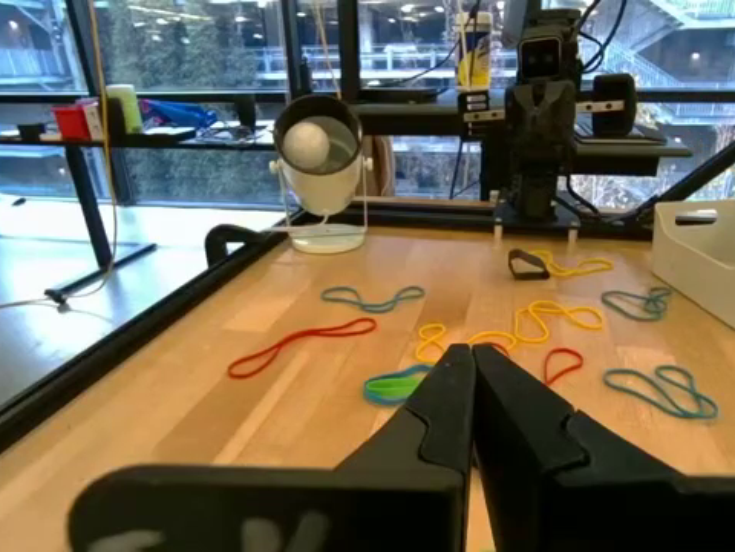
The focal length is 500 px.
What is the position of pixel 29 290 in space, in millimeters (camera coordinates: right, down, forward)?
(-1861, 82, 2893)

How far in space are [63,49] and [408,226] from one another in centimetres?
399.5

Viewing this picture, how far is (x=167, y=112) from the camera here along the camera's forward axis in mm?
2520

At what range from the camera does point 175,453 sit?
1.130ft

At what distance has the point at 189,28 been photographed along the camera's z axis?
331.6 cm

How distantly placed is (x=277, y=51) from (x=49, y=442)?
3.23 metres

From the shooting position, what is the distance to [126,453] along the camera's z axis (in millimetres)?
346

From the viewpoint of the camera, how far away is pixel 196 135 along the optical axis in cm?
226.3

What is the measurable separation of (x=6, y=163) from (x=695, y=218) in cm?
497.4

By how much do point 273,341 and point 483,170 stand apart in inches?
27.74

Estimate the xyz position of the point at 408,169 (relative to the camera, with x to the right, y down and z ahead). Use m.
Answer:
(0.267, -0.685, 3.199)

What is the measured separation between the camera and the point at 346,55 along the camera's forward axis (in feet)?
3.76

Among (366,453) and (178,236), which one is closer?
(366,453)

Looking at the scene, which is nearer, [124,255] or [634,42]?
[634,42]

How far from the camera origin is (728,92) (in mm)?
2512

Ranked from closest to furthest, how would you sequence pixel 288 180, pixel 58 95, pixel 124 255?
pixel 288 180, pixel 124 255, pixel 58 95

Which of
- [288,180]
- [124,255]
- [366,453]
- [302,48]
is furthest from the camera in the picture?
[124,255]

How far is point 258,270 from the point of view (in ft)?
2.12

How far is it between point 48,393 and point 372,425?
25.1 centimetres

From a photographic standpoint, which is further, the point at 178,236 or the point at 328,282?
the point at 178,236

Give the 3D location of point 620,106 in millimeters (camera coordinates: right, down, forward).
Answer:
(269, -180, 505)

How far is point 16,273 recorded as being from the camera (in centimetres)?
315.4

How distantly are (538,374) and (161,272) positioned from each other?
3.02 meters
